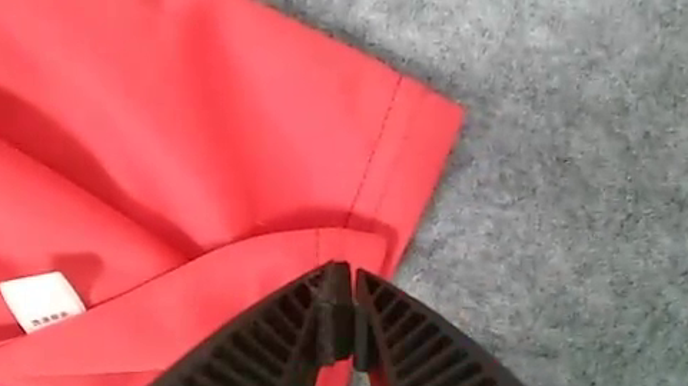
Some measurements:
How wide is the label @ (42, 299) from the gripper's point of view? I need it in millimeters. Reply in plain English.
Width-wise, the label @ (42, 299) comes in at 16 mm.
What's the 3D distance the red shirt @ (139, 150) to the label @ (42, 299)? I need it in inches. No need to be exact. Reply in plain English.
The distance separating the red shirt @ (139, 150) and the label @ (42, 299) is roughly 2 in.
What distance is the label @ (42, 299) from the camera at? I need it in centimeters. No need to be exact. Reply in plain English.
The range from the camera to the label @ (42, 299) is 16 cm.
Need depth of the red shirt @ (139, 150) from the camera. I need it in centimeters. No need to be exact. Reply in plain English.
The distance between the lens and the red shirt @ (139, 150) is 16 cm.
